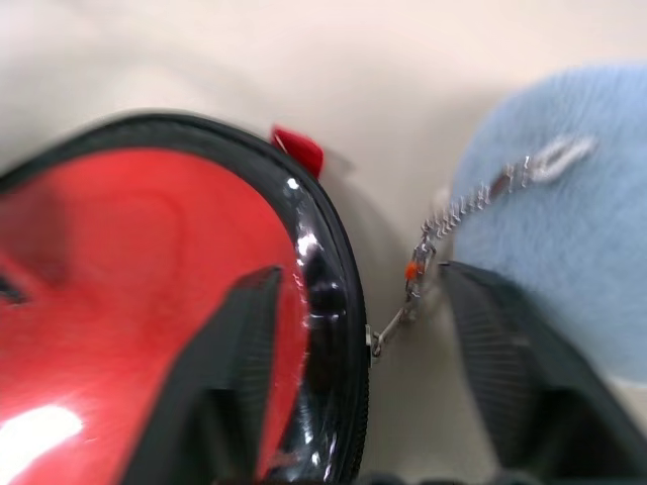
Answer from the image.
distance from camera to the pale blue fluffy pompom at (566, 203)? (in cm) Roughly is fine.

8

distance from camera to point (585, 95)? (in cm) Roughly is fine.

9

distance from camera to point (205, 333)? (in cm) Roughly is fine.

7

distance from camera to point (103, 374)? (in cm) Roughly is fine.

13

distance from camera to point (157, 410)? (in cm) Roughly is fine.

6

